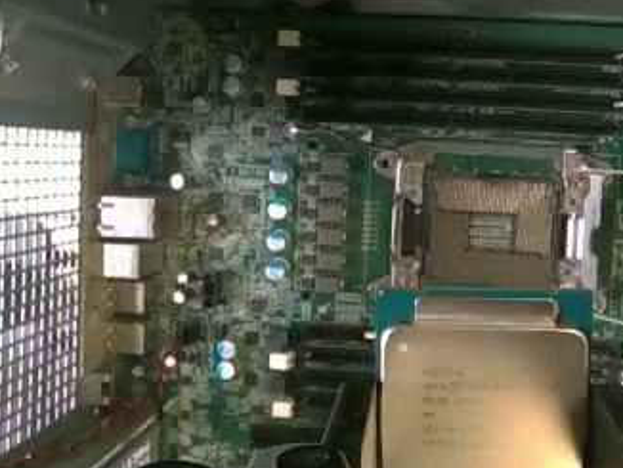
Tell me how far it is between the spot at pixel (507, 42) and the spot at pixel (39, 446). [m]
0.245 metres
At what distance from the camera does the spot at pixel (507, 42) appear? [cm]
31.6 centimetres
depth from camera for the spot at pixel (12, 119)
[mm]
256 millimetres
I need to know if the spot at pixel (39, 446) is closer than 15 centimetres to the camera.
no
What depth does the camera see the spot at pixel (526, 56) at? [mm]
313 millimetres
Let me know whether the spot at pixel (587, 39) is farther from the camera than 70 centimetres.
no
